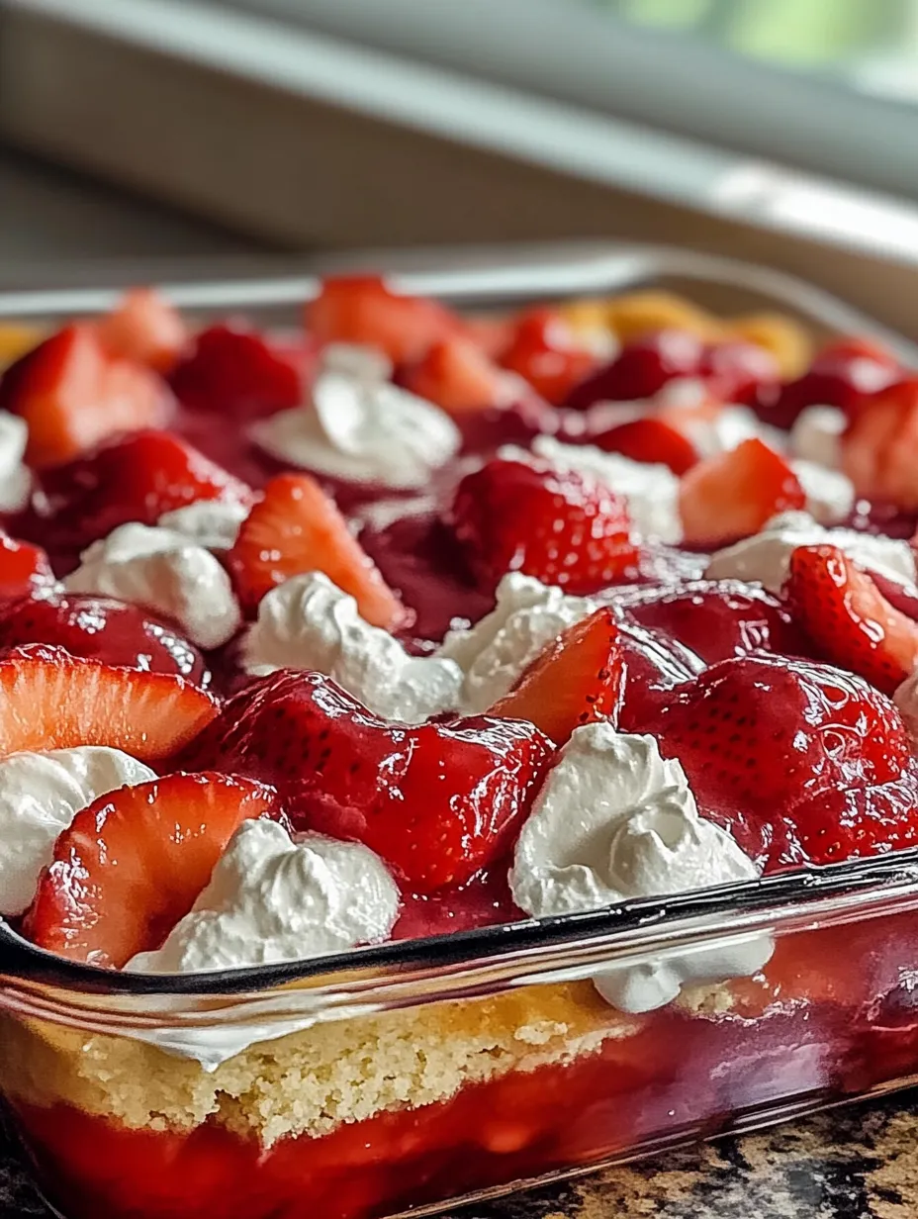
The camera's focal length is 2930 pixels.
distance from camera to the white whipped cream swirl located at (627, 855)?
357 mm
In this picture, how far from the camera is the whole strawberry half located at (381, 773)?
363 mm
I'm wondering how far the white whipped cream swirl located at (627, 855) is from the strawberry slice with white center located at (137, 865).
59 mm
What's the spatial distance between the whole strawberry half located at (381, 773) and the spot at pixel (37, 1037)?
56 mm
